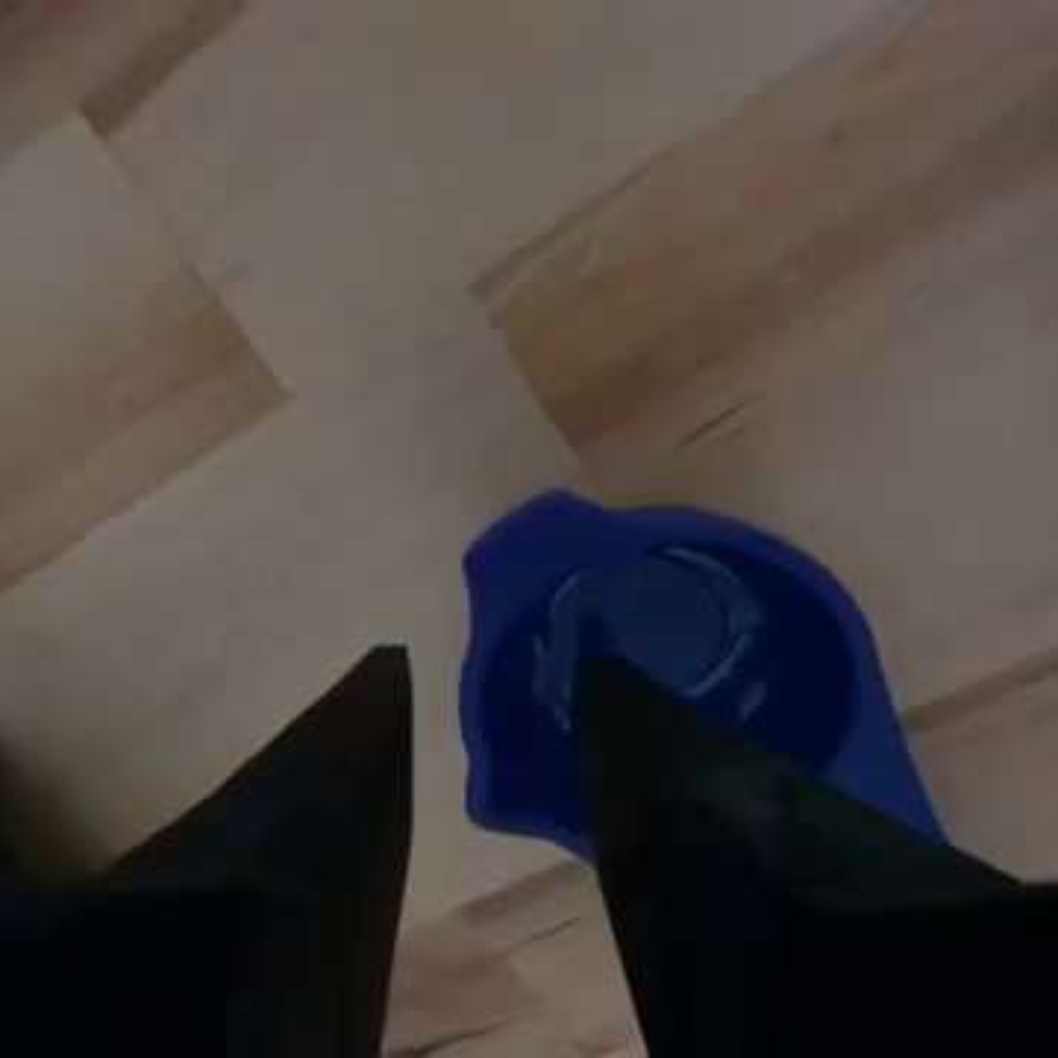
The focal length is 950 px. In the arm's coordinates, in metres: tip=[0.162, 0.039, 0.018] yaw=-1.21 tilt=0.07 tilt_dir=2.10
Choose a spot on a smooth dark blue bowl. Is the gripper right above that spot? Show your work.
Smooth dark blue bowl: pixel (718, 606)
Where the gripper would land: (506, 648)
Offset right in the image ~ 0.029 m
Offset up in the image ~ 0.001 m
Image right, in the arm's axes = (cos(yaw), sin(yaw)) = (cos(-1.21), sin(-1.21)) = (0.353, -0.936)
Image up, in the arm's axes = (-sin(yaw), cos(yaw)) = (0.936, 0.353)
Move = offset right * image right + offset up * image up = 0.029 * (0.353, -0.936) + 0.001 * (0.936, 0.353) = (0.011, -0.027) m
New position = tip + move = (0.162, 0.039) + (0.011, -0.027) = (0.173, 0.012) m
Length of the move = sqrt(0.011**2 + (-0.027)**2) = 0.029 m
Lined up (within 0.02 m)? 0.029 >= 0.02, so no
